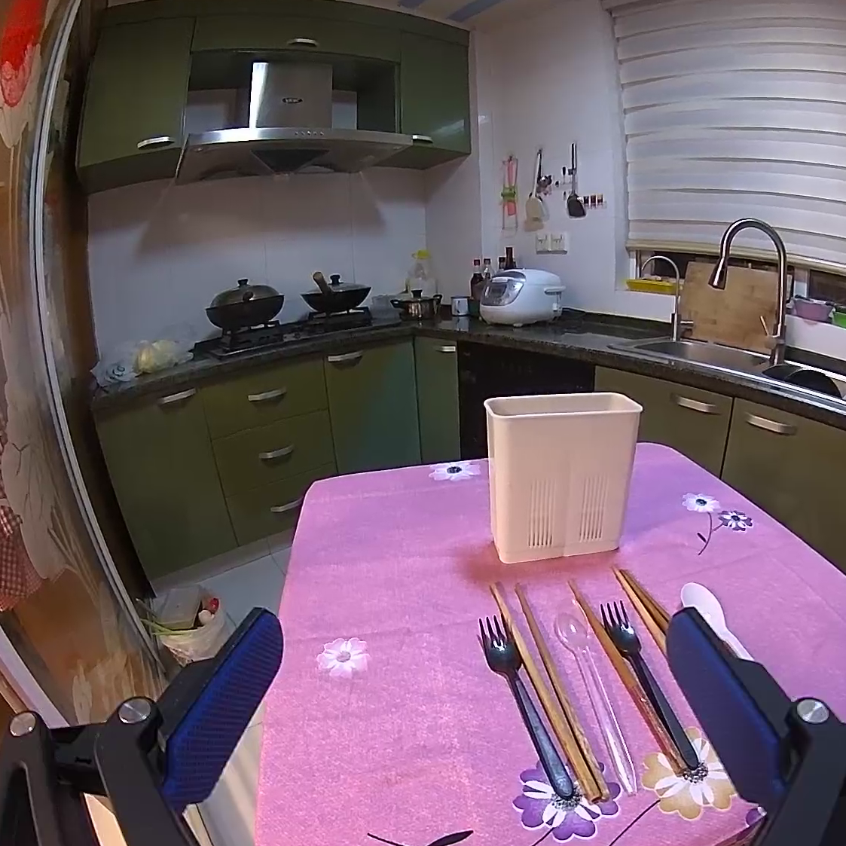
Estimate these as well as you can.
The camera is separated from the black fork by 29.8 cm.
The segment joining the black fork at (526, 714) and the table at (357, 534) has a length of 30.2 cm.
The width of the white holder is 14.0 cm.
Given the white holder and the table, the farther one from the lens is the table.
